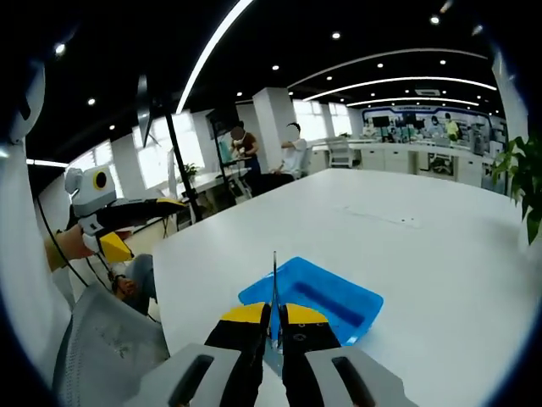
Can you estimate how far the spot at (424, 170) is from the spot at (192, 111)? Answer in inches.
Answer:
Approximately 219.8 inches.
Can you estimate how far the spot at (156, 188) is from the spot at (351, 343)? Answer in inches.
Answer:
Approximately 173.5 inches.
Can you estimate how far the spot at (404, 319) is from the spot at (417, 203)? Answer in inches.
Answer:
Approximately 18.0 inches.
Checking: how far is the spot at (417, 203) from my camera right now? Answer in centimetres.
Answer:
About 46.1 centimetres from the camera.
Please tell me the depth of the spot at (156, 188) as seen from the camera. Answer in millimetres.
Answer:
About 3466 millimetres.
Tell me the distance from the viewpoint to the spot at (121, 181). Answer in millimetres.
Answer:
Somewhere near 2925 millimetres.
